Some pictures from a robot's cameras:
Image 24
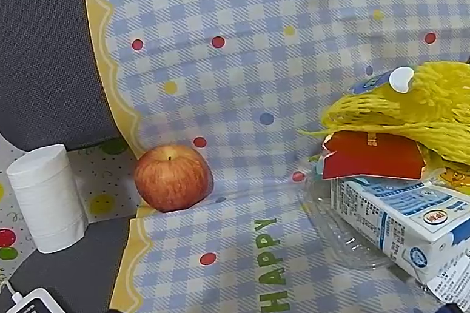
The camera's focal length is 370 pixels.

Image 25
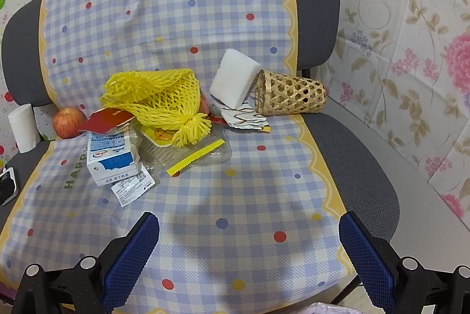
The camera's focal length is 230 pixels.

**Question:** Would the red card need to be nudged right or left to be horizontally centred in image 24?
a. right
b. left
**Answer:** b

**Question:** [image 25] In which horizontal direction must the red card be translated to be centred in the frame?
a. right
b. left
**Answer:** a

